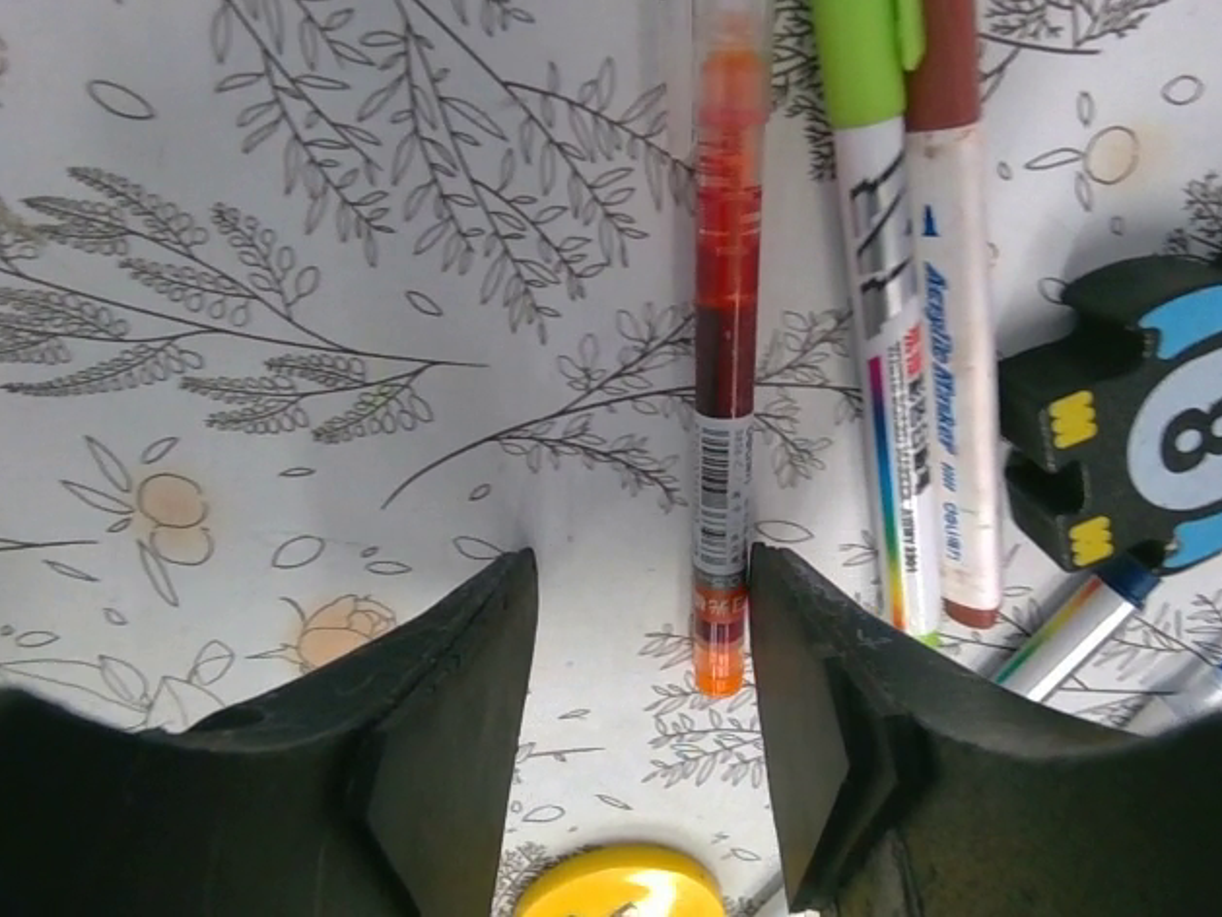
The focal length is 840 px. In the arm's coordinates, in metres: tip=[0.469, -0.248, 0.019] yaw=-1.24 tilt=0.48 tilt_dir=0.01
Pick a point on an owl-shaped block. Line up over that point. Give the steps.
Owl-shaped block: pixel (1219, 401)
Going straight down, the gripper lands at: (633, 552)
Offset right in the picture ≈ 0.094 m
Offset up in the picture ≈ 0.032 m
Picture right, in the arm's axes = (cos(yaw), sin(yaw)) = (cos(-1.24), sin(-1.24)) = (0.325, -0.946)
Picture up, in the arm's axes = (-sin(yaw), cos(yaw)) = (0.946, 0.325)
Move = offset right * picture right + offset up * picture up = 0.094 * (0.325, -0.946) + 0.032 * (0.946, 0.325) = (0.061, -0.079) m
Target = tip + move = (0.469, -0.248) + (0.061, -0.079) = (0.530, -0.327) m
Distance to move = sqrt(0.061^2 + (-0.079)^2) = 0.100 m
Lined up to begin with (within 0.02 m)? 0.100 >= 0.02, so no
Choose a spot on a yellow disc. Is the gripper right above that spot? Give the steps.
Yellow disc: pixel (618, 877)
Going straight down, the gripper lands at: (633, 552)
Offset right in the picture ≈ -0.004 m
Offset up in the picture ≈ -0.080 m
Picture right, in the arm's axes = (cos(yaw), sin(yaw)) = (cos(-1.24), sin(-1.24)) = (0.325, -0.946)
Picture up, in the arm's axes = (-sin(yaw), cos(yaw)) = (0.946, 0.325)
Move = offset right * picture right + offset up * picture up = -0.004 * (0.325, -0.946) + (-0.080) * (0.946, 0.325) = (-0.077, -0.022) m
Target = tip + move = (0.469, -0.248) + (-0.077, -0.022) = (0.392, -0.270) m
Distance to move = sqrt((-0.077)^2 + (-0.022)^2) = 0.080 m
Lined up (within 0.02 m)? 0.080 >= 0.02, so no
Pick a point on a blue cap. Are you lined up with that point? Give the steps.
Blue cap: pixel (1127, 577)
Going straight down, the gripper lands at: (633, 552)
Offset right in the picture ≈ 0.095 m
Offset up in the picture ≈ -0.008 m
Picture right, in the arm's axes = (cos(yaw), sin(yaw)) = (cos(-1.24), sin(-1.24)) = (0.325, -0.946)
Picture up, in the arm's axes = (-sin(yaw), cos(yaw)) = (0.946, 0.325)
Move = offset right * picture right + offset up * picture up = 0.095 * (0.325, -0.946) + (-0.008) * (0.946, 0.325) = (0.023, -0.092) m
Target = tip + move = (0.469, -0.248) + (0.023, -0.092) = (0.492, -0.340) m
Distance to move = sqrt(0.023^2 + (-0.092)^2) = 0.095 m
Lined up (within 0.02 m)? 0.095 >= 0.02, so no
